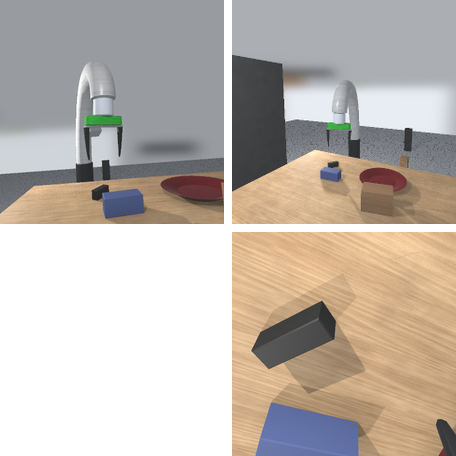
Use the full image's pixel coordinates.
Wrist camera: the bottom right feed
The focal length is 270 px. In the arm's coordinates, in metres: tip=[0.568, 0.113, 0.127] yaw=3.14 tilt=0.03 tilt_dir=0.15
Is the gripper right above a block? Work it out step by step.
Block: at (295, 335)
Going straight down, the gripper lands at: (332, 307)
Error right in the image ≈ -0.022 m
Error up in the image ≈ -0.007 m
Image right, in the arm's axes = (cos(yaw), sin(yaw)) = (cos(3.14), sin(3.14)) = (-1.000, 0.002)
Image up, in the arm's axes = (-sin(yaw), cos(yaw)) = (-0.002, -1.000)
Move = error right × image right + error up × image up = -0.022 × (-1.000, 0.002) + (-0.007) × (-0.002, -1.000) = (0.022, 0.007) m
Goal = tip + move = (0.568, 0.113) + (0.022, 0.007) = (0.590, 0.120) m
Length of the move = √(0.022² + 0.007²) = 0.023 m
Lined up (within 0.02 m)? 0.023 ≥ 0.02, so no
